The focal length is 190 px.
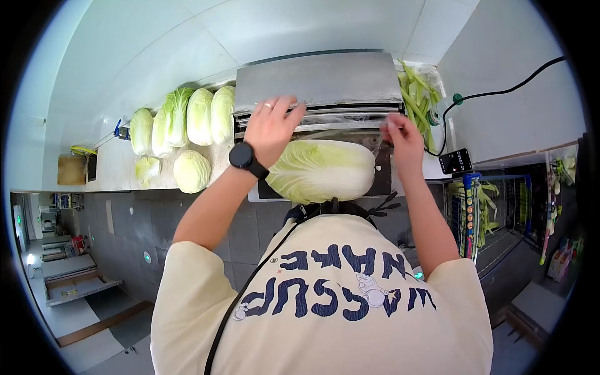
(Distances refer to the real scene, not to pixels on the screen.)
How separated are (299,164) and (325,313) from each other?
29.0 centimetres

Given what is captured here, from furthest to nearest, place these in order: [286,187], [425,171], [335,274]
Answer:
1. [425,171]
2. [286,187]
3. [335,274]

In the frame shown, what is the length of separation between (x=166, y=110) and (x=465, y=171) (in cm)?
109.0

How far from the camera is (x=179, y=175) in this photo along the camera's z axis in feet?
2.183

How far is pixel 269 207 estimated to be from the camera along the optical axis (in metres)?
1.532

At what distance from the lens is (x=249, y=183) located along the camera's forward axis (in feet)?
1.109

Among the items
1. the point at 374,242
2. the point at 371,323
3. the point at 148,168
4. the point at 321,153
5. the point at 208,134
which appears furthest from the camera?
the point at 148,168

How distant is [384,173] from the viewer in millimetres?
506

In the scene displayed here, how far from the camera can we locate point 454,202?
0.751 m

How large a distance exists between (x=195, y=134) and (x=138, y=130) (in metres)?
0.439

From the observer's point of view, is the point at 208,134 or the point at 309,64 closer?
the point at 309,64

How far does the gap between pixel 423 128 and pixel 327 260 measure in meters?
0.564

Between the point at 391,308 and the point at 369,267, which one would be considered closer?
the point at 391,308

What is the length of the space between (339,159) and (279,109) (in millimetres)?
166

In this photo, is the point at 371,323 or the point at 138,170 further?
the point at 138,170

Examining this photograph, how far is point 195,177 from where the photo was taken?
67.1cm

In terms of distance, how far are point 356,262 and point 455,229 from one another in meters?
0.873

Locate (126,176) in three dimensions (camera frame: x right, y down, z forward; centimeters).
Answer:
(-114.3, -4.4, 89.8)

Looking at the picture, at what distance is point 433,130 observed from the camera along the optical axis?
1.867 ft

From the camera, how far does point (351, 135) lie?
0.464 m

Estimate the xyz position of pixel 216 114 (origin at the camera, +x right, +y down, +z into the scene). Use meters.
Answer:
(-0.281, -0.231, 0.584)

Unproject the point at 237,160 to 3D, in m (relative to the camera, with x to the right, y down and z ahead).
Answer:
(-0.104, -0.037, 0.314)

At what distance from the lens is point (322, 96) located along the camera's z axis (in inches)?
19.09
